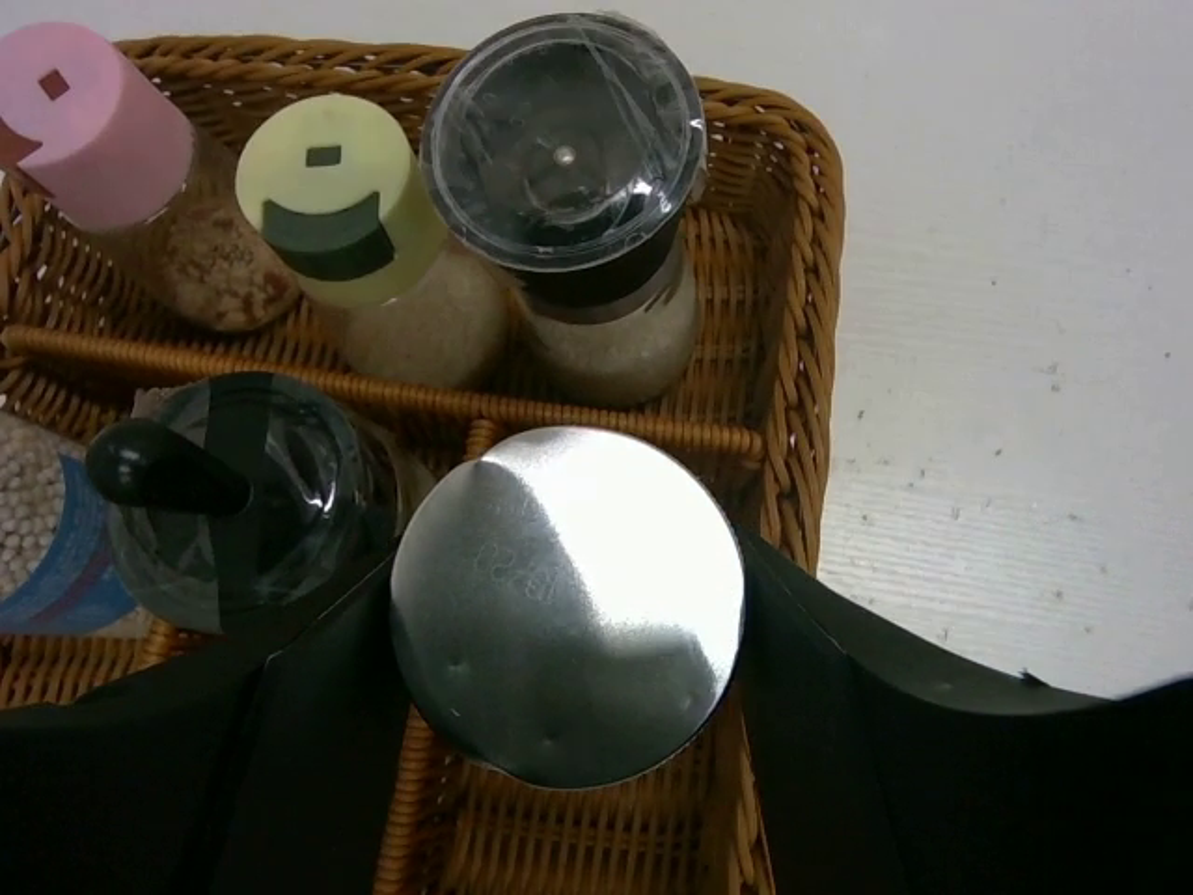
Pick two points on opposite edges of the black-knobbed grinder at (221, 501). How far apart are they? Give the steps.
Real size ~ 6.2 cm
Edge pixels: (113, 556), (358, 433)
Size in the image = sqrt((358 - 113)**2 + (556 - 433)**2) = 274 px
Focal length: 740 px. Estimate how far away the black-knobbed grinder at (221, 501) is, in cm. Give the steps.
Distance = focal length * real size / size in the image = 740 * 6.2 / 274 = 16.7 cm
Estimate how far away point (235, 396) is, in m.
0.169
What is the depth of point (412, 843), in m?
0.204
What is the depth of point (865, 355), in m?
0.288
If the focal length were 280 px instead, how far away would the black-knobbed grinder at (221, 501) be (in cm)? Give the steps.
Distance = focal length * real size / size in the image = 280 * 6.2 / 274 = 6.3 cm
